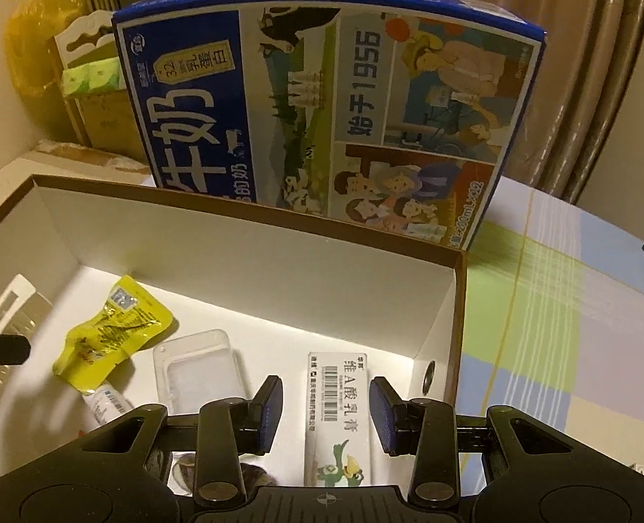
**Is the camera more than 250 centimeters away from pixel x=34, y=126? (yes/no)**
no

**What is the distance between pixel x=34, y=126 and pixel x=67, y=260, measured point to point?**
The estimated distance from pixel x=67, y=260 to pixel x=34, y=126 is 141.3 centimeters.

**Distance from camera to pixel x=67, y=260 minus distance to pixel x=302, y=297: what is it?**
The distance from the camera to pixel x=67, y=260 exceeds that to pixel x=302, y=297 by 5.9 centimeters.

